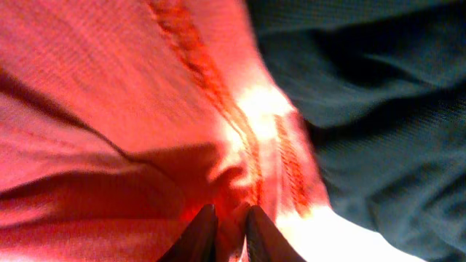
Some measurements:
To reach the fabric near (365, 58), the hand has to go right.
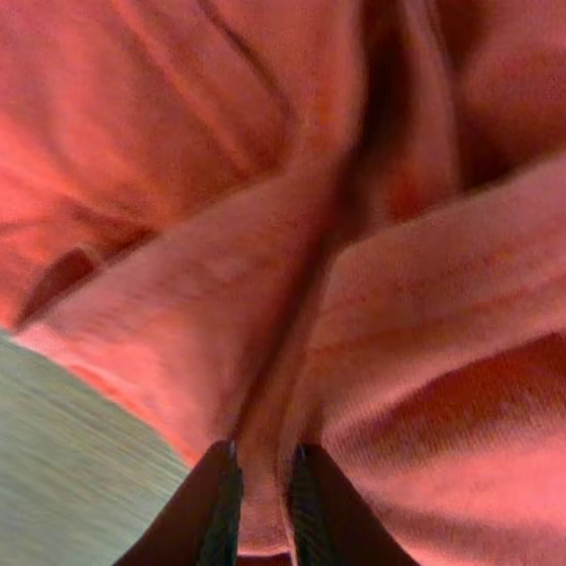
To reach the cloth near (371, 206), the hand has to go right.
